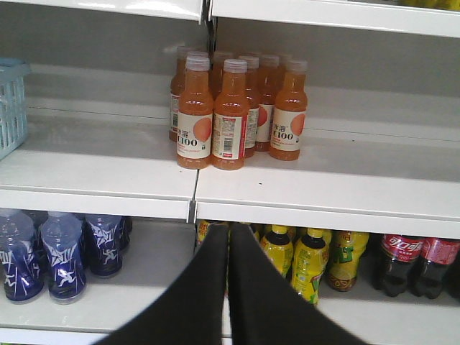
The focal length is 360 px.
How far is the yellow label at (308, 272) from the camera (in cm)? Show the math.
Physical size ~ 5.5 cm
Edges: (292, 269), (321, 275)
Apparent size = sqrt((321 - 292)**2 + (275 - 269)**2) = 30 px
Distance from the camera = focal length * physical size / apparent size = 360 * 5.5 / 30 = 66.0 cm
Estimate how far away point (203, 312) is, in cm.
6.8
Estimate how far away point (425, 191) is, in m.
0.66
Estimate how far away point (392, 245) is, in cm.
76.5
